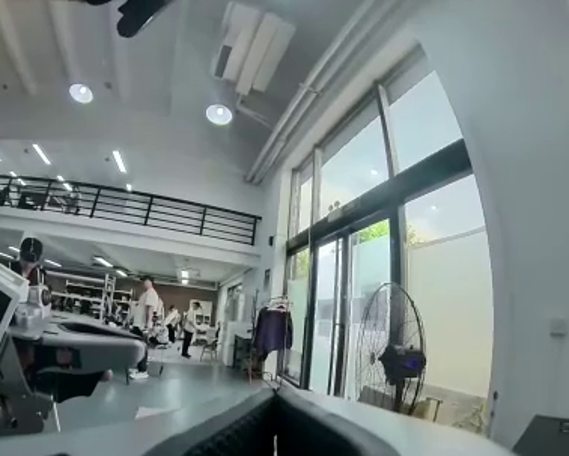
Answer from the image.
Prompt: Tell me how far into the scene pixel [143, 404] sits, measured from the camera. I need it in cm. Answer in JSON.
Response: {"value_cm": 181.5}

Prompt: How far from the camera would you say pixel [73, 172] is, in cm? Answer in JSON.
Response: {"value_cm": 544.0}

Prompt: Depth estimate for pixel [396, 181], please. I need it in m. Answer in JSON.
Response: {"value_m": 2.288}

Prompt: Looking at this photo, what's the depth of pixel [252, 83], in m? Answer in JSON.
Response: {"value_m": 3.759}

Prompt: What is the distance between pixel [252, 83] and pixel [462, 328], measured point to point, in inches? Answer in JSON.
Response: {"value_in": 174.5}

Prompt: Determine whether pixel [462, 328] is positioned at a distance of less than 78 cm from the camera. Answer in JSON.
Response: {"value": false}

